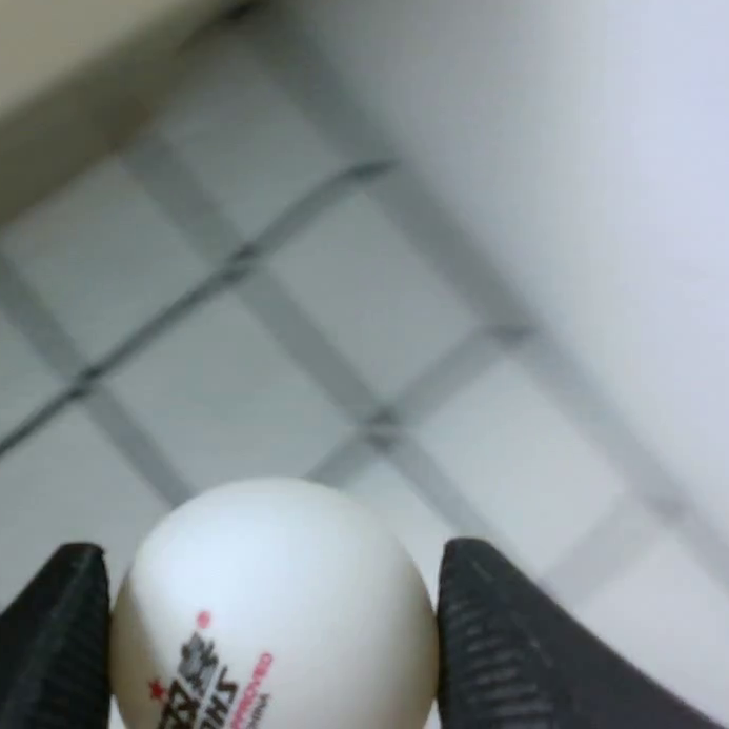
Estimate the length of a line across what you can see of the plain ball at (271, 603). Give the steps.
Actual size ≈ 3.6 cm
Edge pixels: (116, 603), (430, 603)
Size in the image = 430 - 116 = 314 px
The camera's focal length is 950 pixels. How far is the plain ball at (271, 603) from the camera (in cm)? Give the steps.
Distance from the camera = focal length * actual size / size in the image = 950 * 3.6 / 314 = 10.9 cm
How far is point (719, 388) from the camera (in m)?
0.177
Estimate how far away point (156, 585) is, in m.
0.108
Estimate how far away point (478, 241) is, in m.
0.198
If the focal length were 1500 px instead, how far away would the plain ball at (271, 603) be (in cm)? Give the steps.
Distance from the camera = focal length * actual size / size in the image = 1500 * 3.6 / 314 = 17.2 cm
